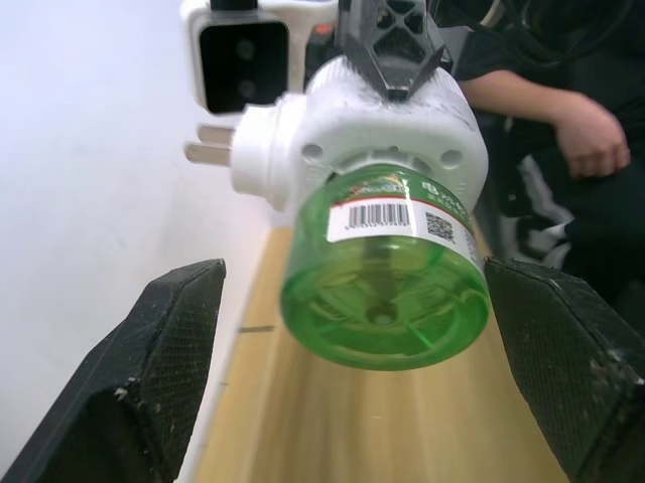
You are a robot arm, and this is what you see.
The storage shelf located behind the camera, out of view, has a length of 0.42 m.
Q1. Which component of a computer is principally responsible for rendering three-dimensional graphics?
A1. The graphics processing unit

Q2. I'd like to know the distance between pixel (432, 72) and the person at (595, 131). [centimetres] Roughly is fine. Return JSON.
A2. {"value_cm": 73}

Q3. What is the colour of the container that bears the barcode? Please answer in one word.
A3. Green

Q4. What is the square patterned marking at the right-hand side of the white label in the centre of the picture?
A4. A QR code

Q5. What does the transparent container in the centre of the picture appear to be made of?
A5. The container appears to be made of plastic.

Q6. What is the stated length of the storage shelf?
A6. The stated length of the storage shelf is 0.42 m.

